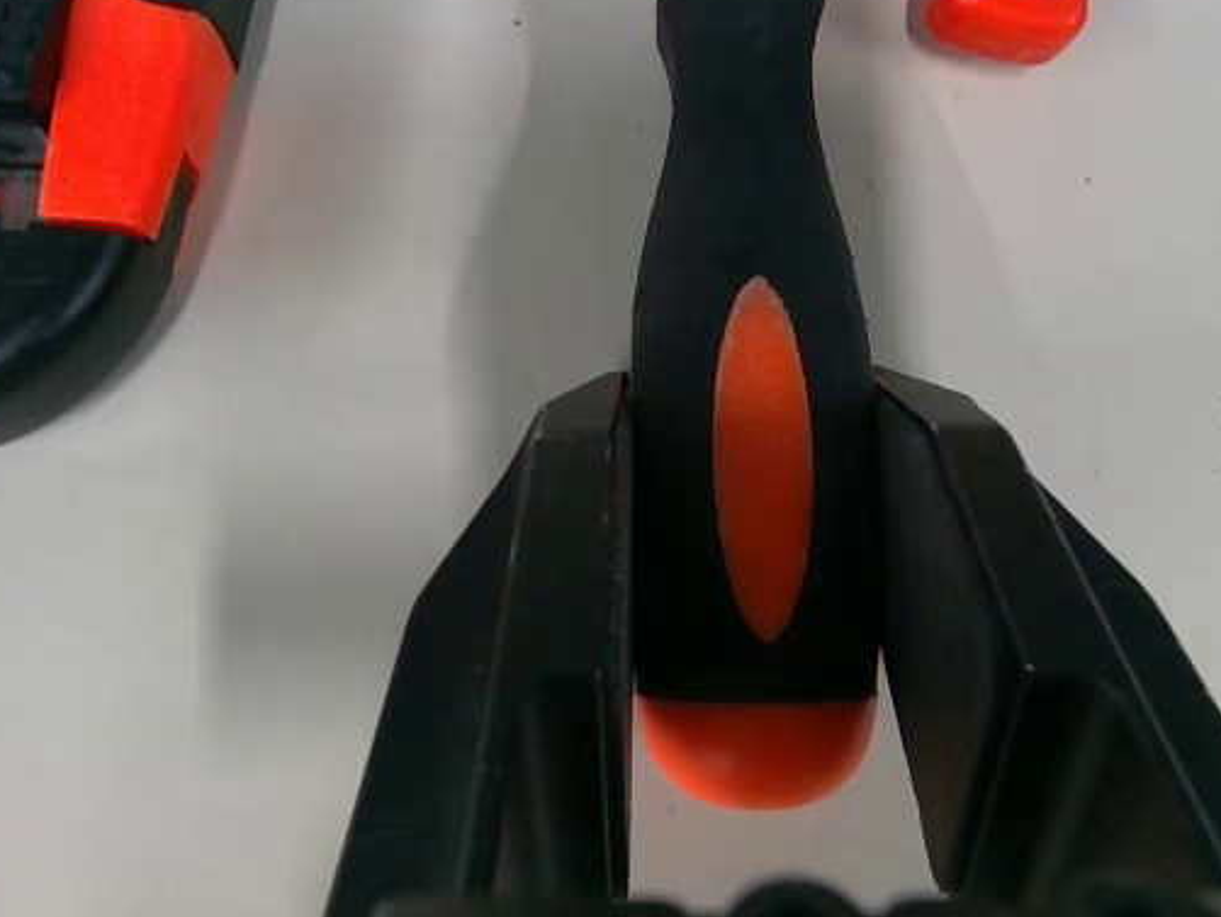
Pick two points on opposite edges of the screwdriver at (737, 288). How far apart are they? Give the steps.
Actual span ≈ 2.3 cm
Edge pixels: (634, 289), (856, 287)
Span in pixels = √((856 − 634)² + (289 − 287)²) = 222 px
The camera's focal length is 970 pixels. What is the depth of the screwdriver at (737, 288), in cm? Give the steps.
Distance from the camera = focal length × actual span / span in pixels = 970 × 2.3 / 222 = 10.0 cm
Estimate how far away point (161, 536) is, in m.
0.094
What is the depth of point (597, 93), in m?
0.107
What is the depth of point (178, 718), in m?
0.092
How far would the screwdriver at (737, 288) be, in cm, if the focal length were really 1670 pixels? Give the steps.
Distance from the camera = focal length × actual span / span in pixels = 1670 × 2.3 / 222 = 17.3 cm
